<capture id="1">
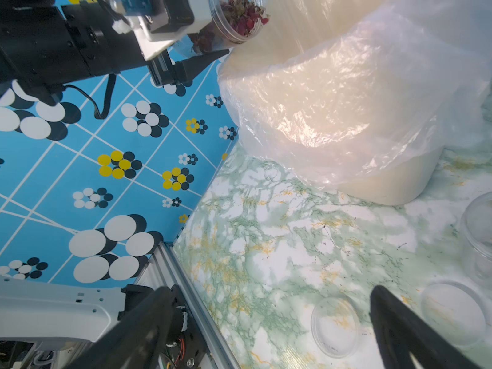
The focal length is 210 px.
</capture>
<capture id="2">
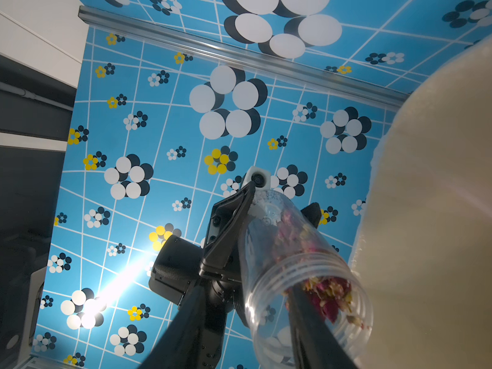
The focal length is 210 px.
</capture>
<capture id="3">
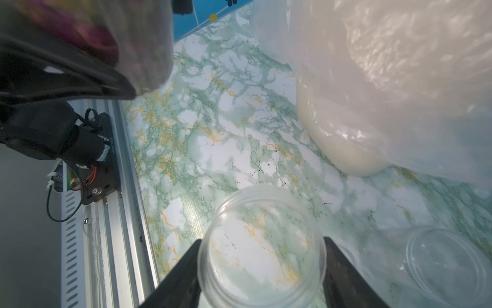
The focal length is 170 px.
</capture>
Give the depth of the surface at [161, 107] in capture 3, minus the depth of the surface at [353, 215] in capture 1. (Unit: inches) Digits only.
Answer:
2.9
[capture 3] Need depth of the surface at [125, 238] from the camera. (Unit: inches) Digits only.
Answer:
11.4
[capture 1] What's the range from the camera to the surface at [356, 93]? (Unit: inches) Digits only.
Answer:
5.0
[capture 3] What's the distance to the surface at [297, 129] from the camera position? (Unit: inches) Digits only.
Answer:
13.1
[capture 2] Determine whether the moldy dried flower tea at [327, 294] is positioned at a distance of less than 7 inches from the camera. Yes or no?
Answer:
yes
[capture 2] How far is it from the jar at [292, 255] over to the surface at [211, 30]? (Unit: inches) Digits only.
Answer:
24.4
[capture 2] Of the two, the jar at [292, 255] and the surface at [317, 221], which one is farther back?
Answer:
surface at [317, 221]
